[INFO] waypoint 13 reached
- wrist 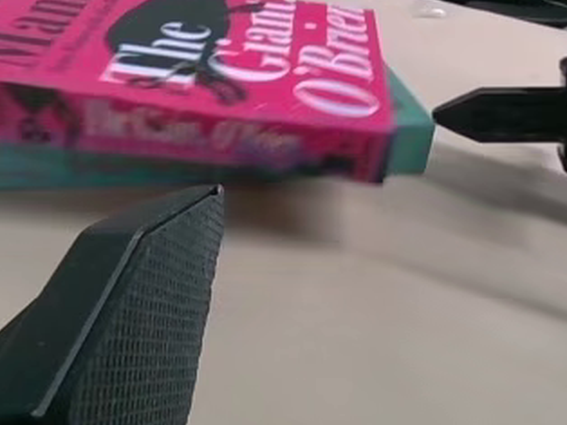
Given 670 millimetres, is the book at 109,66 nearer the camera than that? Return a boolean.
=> true
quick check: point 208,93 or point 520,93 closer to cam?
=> point 208,93
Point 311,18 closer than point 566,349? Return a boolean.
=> false
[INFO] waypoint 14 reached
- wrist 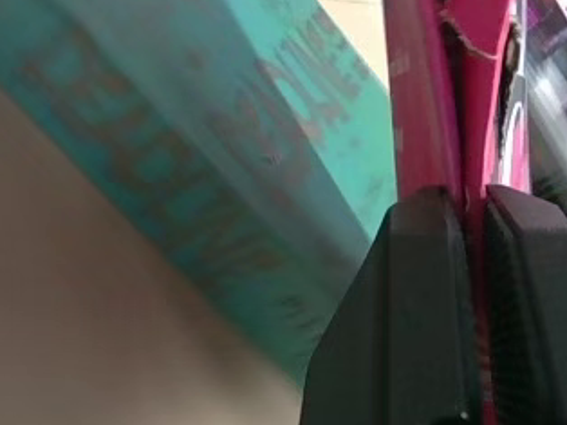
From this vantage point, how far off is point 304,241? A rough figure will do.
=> 201 millimetres
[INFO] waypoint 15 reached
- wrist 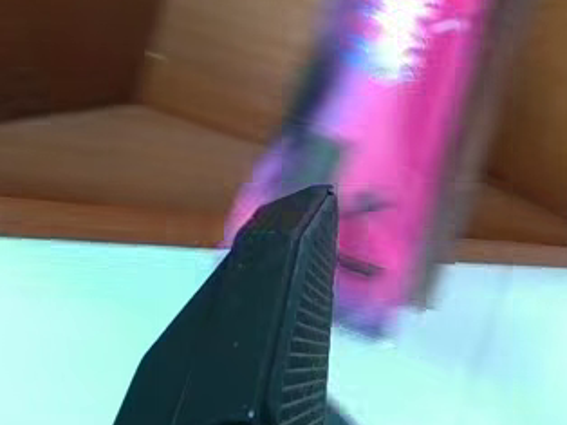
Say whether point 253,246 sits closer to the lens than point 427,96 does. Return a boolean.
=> true
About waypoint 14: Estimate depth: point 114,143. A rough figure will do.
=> 202 millimetres
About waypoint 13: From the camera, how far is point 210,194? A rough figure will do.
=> 105 millimetres
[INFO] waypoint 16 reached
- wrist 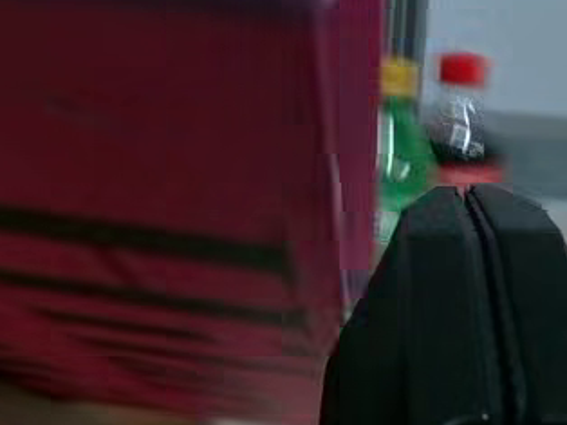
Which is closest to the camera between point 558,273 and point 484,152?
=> point 558,273
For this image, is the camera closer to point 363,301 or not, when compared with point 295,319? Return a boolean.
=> true
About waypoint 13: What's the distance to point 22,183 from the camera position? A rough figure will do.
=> 342 millimetres
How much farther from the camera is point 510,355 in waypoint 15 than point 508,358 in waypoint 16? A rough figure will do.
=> 316 millimetres
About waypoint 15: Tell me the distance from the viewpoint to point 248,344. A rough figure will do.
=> 70 millimetres
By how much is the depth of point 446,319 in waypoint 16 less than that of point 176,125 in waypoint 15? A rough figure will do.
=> 214 millimetres
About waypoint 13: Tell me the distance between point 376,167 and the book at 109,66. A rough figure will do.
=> 123 millimetres
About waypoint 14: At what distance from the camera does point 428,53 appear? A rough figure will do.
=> 88 millimetres
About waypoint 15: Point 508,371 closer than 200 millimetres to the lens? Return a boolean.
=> false
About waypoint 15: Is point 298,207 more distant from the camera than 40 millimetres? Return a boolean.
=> true
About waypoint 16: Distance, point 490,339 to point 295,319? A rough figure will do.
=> 50 millimetres
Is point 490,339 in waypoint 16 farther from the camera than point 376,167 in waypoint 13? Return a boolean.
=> false
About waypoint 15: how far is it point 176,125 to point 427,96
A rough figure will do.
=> 154 millimetres
